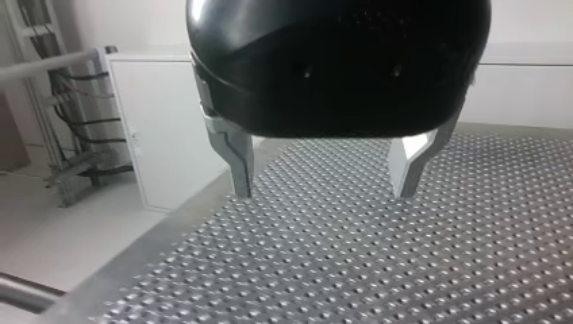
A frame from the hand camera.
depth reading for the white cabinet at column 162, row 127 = 1731 mm
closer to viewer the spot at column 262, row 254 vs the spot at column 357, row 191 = the spot at column 262, row 254
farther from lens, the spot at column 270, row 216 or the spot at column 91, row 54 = the spot at column 91, row 54
